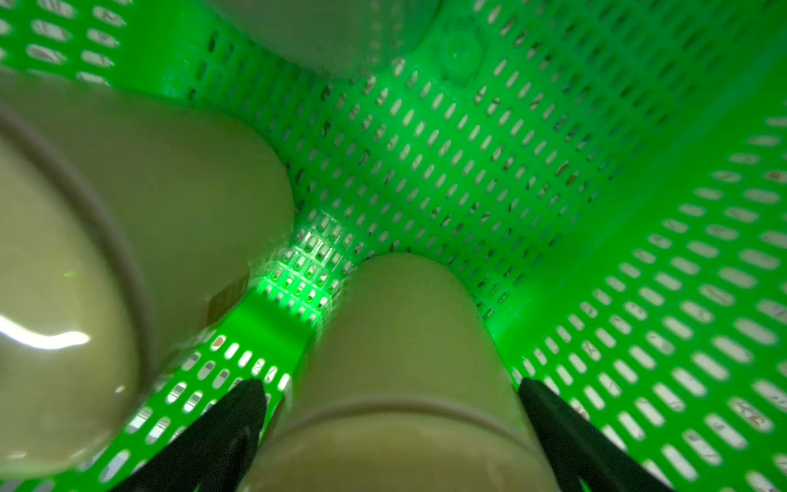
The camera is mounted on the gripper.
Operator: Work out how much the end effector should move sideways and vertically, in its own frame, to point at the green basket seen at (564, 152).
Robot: right: 3.0 inches; up: 2.6 inches
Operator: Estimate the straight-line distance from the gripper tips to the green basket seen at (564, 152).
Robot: 4.7 inches
